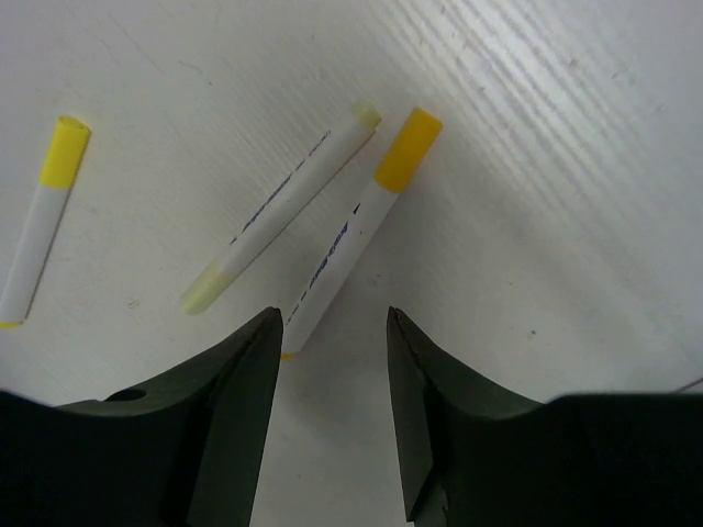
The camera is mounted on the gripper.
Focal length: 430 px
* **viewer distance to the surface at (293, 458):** 22.9 cm.
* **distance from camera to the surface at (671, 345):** 17.0 cm.
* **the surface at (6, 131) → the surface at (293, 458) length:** 21.0 cm.
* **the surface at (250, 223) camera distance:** 18.4 cm.
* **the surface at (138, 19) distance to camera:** 16.6 cm.
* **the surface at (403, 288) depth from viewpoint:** 18.4 cm.
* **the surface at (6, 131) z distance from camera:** 19.4 cm.
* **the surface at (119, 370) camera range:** 23.1 cm.
